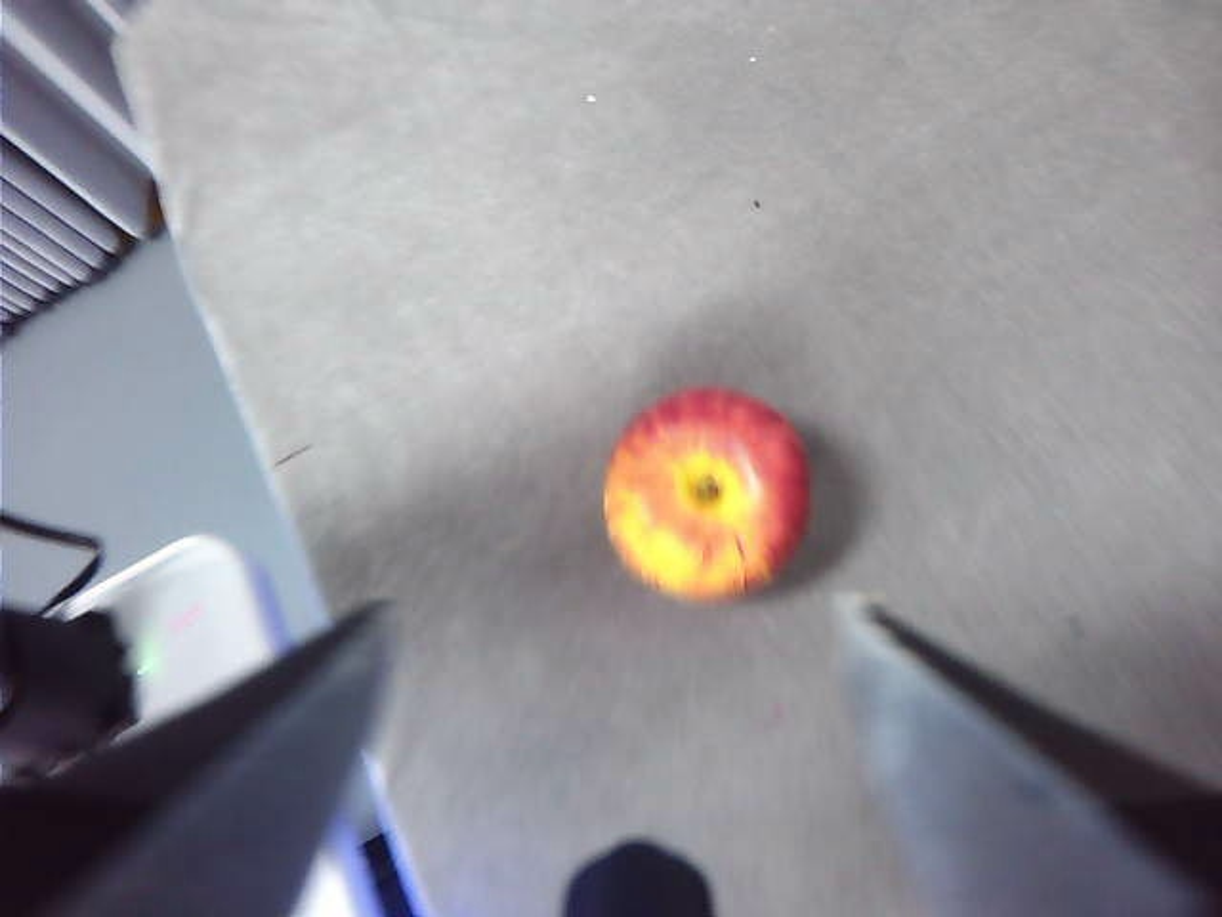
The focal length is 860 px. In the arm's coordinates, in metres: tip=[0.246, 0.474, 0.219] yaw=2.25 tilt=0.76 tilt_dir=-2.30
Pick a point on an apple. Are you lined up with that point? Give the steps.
Apple: at (705, 497)
Spot straight below the gripper: (703, 726)
Gap right in the picture ≈ 0.006 m
Gap up in the picture ≈ 0.068 m
Picture right, in the arm's axes = (cos(yaw), sin(yaw)) = (cos(2.25), sin(2.25)) = (-0.628, 0.778)
Picture up, in the arm's axes = (-sin(yaw), cos(yaw)) = (-0.778, -0.628)
Move = gap right × picture right + gap up × picture up = 0.006 × (-0.628, 0.778) + 0.068 × (-0.778, -0.628) = (-0.057, -0.038) m
Goal = tip + move = (0.246, 0.474) + (-0.057, -0.038) = (0.189, 0.436) m
Distance to move = √((-0.057)² + (-0.038)²) = 0.069 m
Lined up (within 0.02 m)? 0.069 ≥ 0.02, so no
